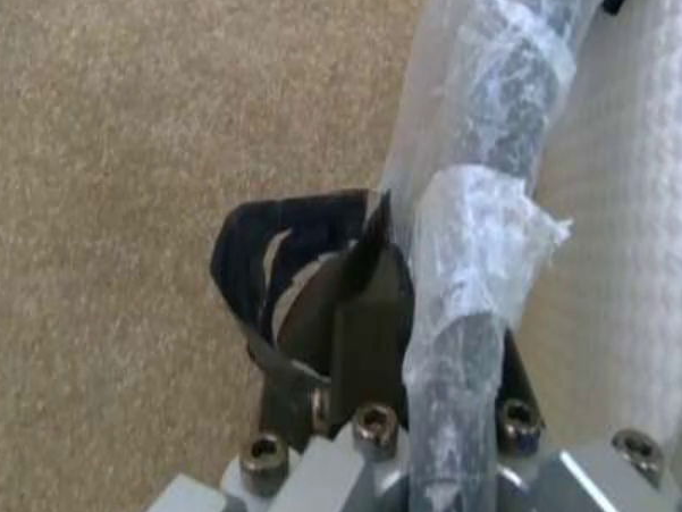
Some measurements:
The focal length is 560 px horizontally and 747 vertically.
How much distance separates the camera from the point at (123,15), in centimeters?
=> 40.0 centimeters
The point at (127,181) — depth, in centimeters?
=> 36.5 centimeters
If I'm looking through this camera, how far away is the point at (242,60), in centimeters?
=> 42.1 centimeters
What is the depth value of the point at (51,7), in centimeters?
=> 38.5 centimeters
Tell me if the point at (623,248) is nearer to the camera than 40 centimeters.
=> Yes
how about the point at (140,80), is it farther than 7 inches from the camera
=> Yes
